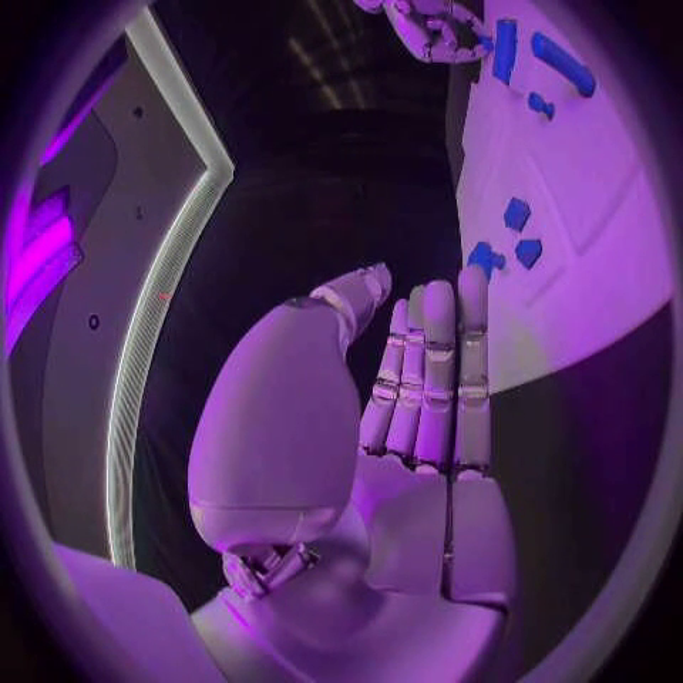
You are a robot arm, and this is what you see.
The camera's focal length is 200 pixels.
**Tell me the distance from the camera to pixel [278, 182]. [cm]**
129.1 centimetres

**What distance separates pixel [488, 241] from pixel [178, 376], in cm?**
159.9 centimetres

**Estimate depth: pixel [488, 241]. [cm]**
19.8 centimetres

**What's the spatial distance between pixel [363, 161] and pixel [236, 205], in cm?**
108.5 centimetres

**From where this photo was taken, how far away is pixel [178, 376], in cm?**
103.0 centimetres

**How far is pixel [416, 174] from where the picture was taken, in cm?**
100.2 centimetres

